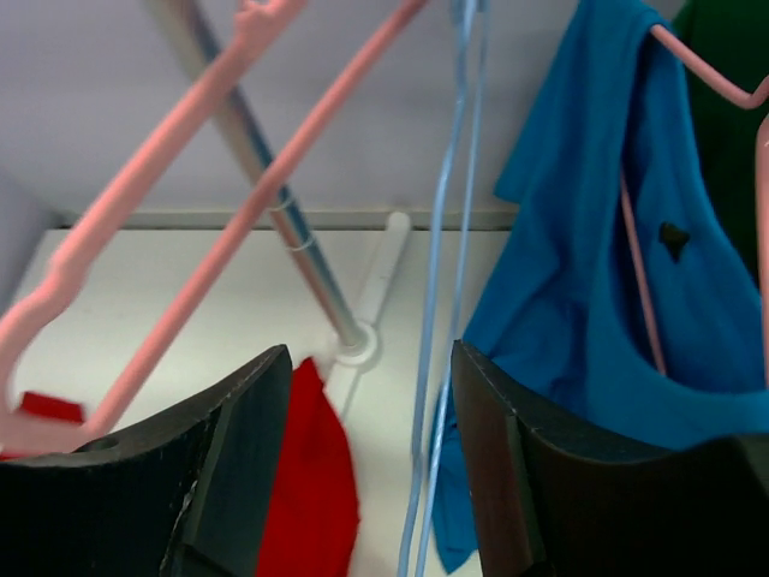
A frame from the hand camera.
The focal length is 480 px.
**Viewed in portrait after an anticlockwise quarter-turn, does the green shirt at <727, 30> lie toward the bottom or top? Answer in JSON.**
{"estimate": "top"}

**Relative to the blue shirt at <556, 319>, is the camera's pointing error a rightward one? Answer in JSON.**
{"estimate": "no"}

